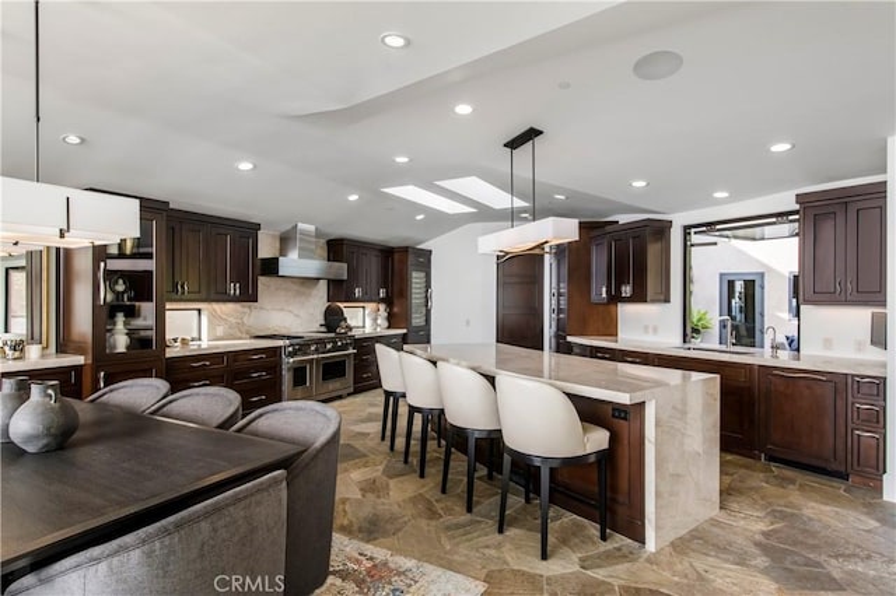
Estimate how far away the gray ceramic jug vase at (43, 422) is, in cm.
172.9
